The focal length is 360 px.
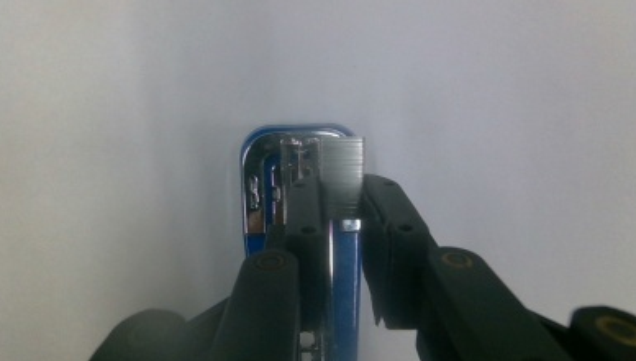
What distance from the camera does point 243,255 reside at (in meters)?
0.18

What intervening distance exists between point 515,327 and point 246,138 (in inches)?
5.65

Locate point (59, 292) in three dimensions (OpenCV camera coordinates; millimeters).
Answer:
(-131, 57, 176)

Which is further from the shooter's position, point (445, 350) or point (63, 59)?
point (63, 59)

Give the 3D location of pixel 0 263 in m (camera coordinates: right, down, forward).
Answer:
(-0.160, 0.042, 0.174)

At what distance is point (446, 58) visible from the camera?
0.18 m

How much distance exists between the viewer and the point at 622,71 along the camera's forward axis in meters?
0.18

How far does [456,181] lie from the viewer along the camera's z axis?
18.2cm

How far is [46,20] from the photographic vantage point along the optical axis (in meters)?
0.17

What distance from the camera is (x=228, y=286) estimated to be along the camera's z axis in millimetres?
180

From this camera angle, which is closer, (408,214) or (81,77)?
(408,214)

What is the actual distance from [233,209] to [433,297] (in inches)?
5.04

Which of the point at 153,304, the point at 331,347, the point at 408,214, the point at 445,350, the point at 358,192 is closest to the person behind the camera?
the point at 445,350

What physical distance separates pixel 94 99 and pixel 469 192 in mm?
192

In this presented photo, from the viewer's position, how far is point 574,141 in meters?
0.18

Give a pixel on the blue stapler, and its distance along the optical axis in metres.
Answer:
(290, 163), 0.152 metres

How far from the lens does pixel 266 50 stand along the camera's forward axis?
173 mm

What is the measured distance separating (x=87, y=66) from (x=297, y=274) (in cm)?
16.7
